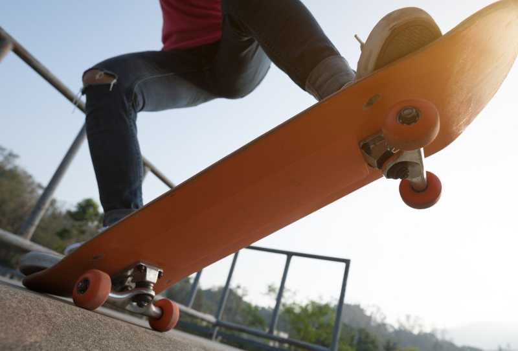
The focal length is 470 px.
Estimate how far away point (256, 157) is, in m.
0.626
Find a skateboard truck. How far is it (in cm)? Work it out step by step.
Position in the image: (406, 151)
Edge pixels: (401, 101), (414, 208)
Size in the image = √((414 - 401)² + (208 - 101)²) = 108 px
Actual size ≈ 13.5 cm
Distance = focal length × actual size / size in the image = 470 × 13.5 / 108 = 58.8 cm
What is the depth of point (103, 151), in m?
0.744
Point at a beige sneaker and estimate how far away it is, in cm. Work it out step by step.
Position in the image: (396, 39)
Edge pixels: (356, 71), (430, 16)
Size in the image = √((430 - 356)² + (71 - 16)²) = 92 px
Actual size ≈ 11.4 cm
Distance = focal length × actual size / size in the image = 470 × 11.4 / 92 = 58.2 cm
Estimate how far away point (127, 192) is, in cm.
74.9
